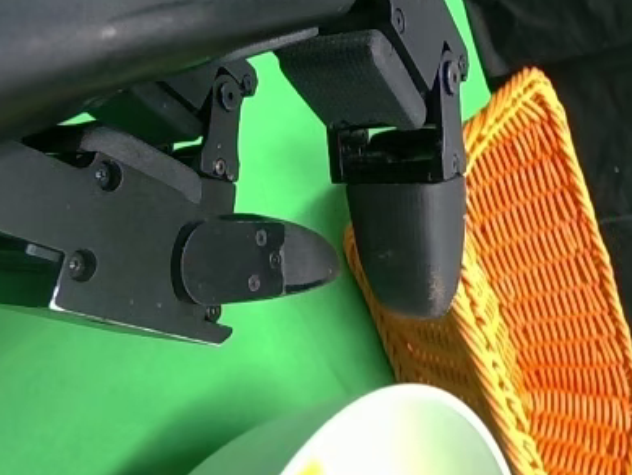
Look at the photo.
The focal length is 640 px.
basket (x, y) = [541, 282]
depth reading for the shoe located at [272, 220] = not in the image
